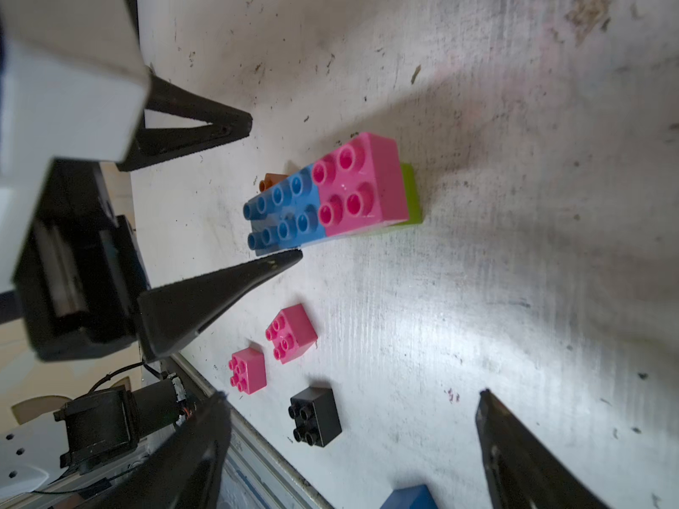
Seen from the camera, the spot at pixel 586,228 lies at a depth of 10.4 cm.
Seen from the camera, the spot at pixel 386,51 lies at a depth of 15.4 cm.
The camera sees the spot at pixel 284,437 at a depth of 27.5 cm.
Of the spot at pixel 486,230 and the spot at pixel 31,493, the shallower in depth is the spot at pixel 486,230.
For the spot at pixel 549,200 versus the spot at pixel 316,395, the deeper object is the spot at pixel 316,395.
